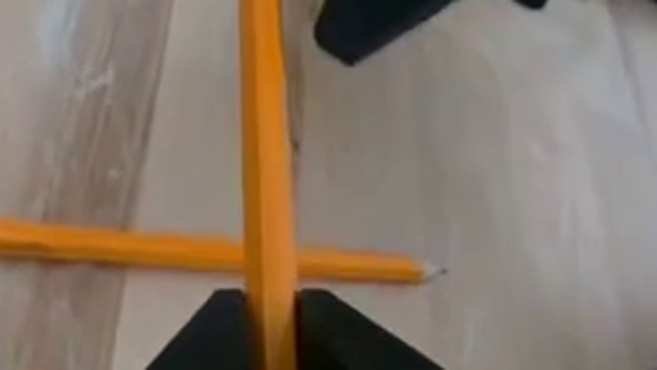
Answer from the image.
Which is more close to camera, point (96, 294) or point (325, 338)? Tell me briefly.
Point (325, 338) is closest.
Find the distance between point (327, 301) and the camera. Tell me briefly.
Around 101 mm.
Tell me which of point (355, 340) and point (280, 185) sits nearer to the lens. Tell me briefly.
Point (355, 340), by the look of it.
